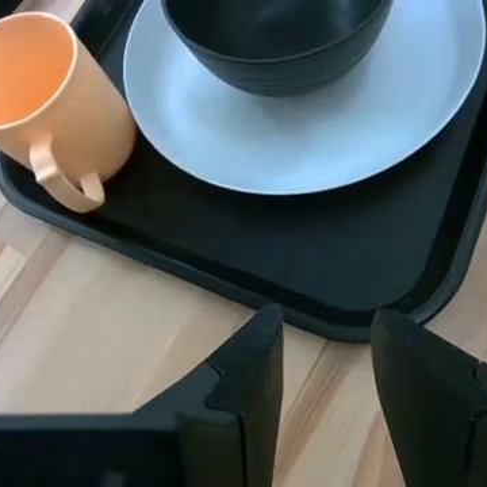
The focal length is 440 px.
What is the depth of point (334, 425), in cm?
25.2
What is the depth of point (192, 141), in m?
0.31
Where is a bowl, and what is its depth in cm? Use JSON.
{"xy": [279, 46], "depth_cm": 32.4}
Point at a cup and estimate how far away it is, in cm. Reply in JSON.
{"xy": [33, 95], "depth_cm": 29.1}
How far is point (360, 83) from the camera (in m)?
0.32
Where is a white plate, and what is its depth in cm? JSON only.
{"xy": [264, 146], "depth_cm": 31.0}
